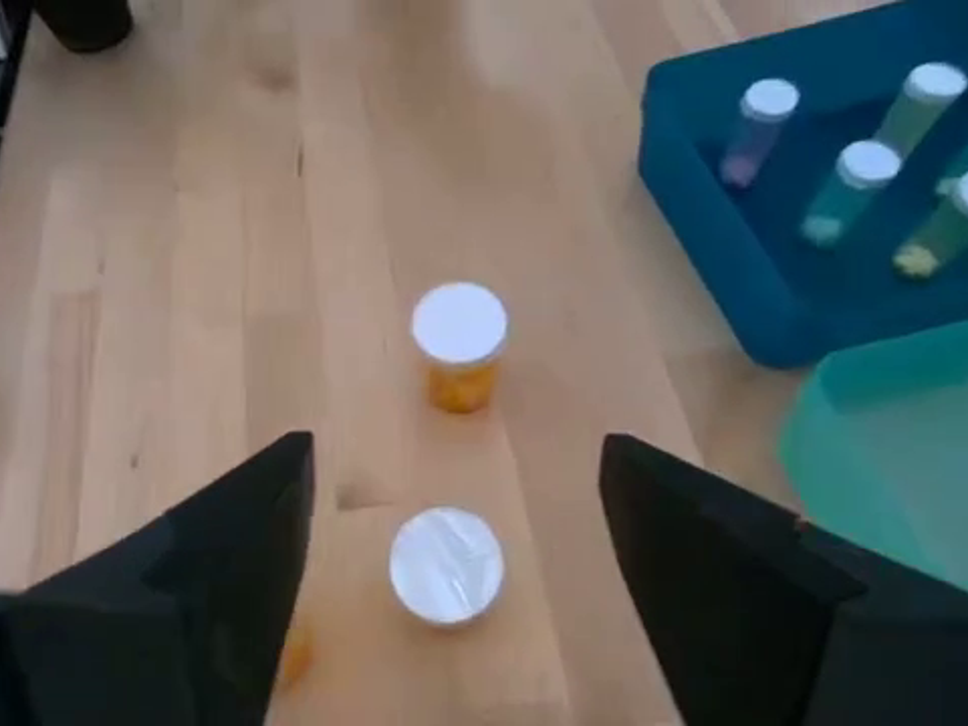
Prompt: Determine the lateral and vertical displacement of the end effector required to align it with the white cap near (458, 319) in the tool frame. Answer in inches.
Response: You'd move 0.7 in right and 1.4 in down.

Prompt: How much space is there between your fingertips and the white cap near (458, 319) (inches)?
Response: 8.2 in from the fingertips.

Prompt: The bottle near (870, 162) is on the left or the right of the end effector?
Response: Pretty sure it's right.

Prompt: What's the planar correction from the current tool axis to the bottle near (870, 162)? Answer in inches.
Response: The gripper should go 9.3 in right and 1.4 in up.

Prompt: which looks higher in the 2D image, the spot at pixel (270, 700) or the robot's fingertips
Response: In the 2D image, the robot's fingertips appear higher than the spot at pixel (270, 700).

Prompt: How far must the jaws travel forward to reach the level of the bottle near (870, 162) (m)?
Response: Approximately 0.259 m.

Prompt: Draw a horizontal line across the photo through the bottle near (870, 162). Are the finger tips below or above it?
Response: In the photo, the finger tips are below the bottle near (870, 162).

